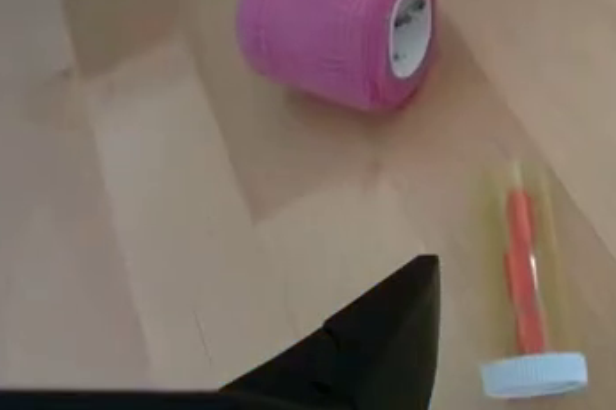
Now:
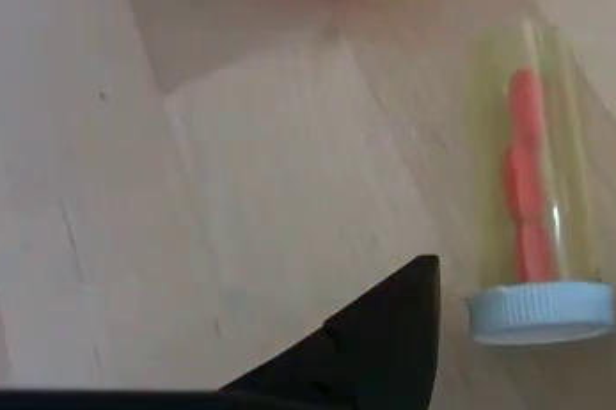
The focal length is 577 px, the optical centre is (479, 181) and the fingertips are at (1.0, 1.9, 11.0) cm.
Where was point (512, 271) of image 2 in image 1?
[513, 346]
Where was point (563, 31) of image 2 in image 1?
[546, 151]
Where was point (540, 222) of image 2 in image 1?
[531, 308]
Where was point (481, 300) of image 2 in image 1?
[493, 368]
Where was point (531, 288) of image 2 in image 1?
[527, 358]
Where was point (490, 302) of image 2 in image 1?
[499, 369]
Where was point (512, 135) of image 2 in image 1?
[508, 242]
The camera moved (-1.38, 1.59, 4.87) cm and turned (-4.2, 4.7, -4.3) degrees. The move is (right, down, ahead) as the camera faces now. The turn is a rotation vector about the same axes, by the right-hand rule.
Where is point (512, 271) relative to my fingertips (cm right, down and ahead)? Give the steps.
Same point in image 1: (513, 346)
Lens distortion: small
With the camera's turn undone = (513, 346) rotated by (4.2, -4.7, 4.3) degrees = (455, 301)
Shift in x = 455 − 512 = -57 px
Pixels from centre = 455 − 479 = -24 px
Depth = (focal length × move right − pixels from centre × move ahead) ÷ shift = (577 × (-1.38) − (-24) × 4.87) ÷ (-57) = (-796.26 − (-116.88)) ÷ (-57) = -679.38 ÷ (-57) = 11.9 cm
Right of the camera = (x − centre x) × depth ÷ focal length = (512 − 479) × 11.9 ÷ 577 = 0.7 cm
Down from the camera = (y − centre y) × depth ÷ focal length = (271 − 181) × 11.9 ÷ 577 = 1.9 cm
From the fingertips = (right, down, depth) − fingertips = (0.7, 1.9, 11.9) − (1.0, 1.9, 11.0) = (-0.3, 0.0, 0.9) cm
Between the fingers? maybe
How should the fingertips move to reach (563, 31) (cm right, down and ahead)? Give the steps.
Same point in image 1: (546, 151)
Lens distortion: small
With the camera's turn undone = (546, 151) rotated by (4.2, -4.7, 4.3) degrees = (502, 112)
Shift in y = 112 − 31 = 81 px
Pixels from centre = 112 − 181 = -69 px
Depth = (focal length × move down − pixels from centre × move ahead) ÷ shift = (577 × 1.59 − (-69) × 4.87) ÷ 81 = (917.43 − (-336.03)) ÷ 81 = 1253.46 ÷ 81 = 15.5 cm
Right of the camera = (x − centre x) × depth ÷ focal length = (563 − 479) × 15.5 ÷ 577 = 2.3 cm
Down from the camera = (y − centre y) × depth ÷ focal length = (31 − 181) × 15.5 ÷ 577 = -4.0 cm
From the fingertips = (right, down, depth) − fingertips = (2.3, -4.0, 15.5) − (1.0, 1.9, 11.0) = (1.3, -5.9, 4.5) cm
Between the fingers? no
